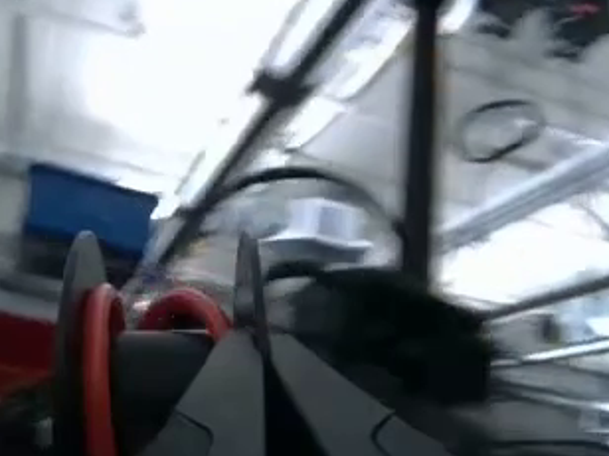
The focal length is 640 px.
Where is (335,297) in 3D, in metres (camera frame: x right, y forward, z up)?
(0.015, 0.347, -0.037)

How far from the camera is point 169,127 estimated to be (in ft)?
12.441

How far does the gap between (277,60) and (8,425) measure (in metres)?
1.727

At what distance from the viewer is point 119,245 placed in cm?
185.0

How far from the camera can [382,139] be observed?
11.876ft

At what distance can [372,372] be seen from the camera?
0.282 metres

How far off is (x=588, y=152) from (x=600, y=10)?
37.21 inches

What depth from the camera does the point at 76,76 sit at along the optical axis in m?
3.491

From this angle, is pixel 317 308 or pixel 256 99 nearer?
pixel 317 308

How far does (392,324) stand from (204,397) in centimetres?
21.2

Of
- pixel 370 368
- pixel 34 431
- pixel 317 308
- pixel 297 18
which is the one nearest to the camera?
pixel 370 368

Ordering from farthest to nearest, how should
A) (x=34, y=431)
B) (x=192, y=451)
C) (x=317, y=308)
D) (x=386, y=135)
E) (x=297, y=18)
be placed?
(x=386, y=135) → (x=297, y=18) → (x=34, y=431) → (x=317, y=308) → (x=192, y=451)

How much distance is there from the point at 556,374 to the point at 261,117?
4.314 m

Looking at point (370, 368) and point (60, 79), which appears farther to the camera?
point (60, 79)

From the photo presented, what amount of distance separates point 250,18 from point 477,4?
1.002 m

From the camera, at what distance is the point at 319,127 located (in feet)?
11.798

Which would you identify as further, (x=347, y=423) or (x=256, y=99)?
(x=256, y=99)

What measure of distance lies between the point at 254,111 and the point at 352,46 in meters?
0.476

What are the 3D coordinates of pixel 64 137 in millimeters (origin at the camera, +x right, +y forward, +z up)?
(-1555, 3990, 591)

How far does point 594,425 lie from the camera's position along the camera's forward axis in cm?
557.2

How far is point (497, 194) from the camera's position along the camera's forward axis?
3912 millimetres

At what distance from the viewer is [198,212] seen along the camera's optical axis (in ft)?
10.437

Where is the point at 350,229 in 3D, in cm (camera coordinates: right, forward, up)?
(25.4, 380.8, -1.5)
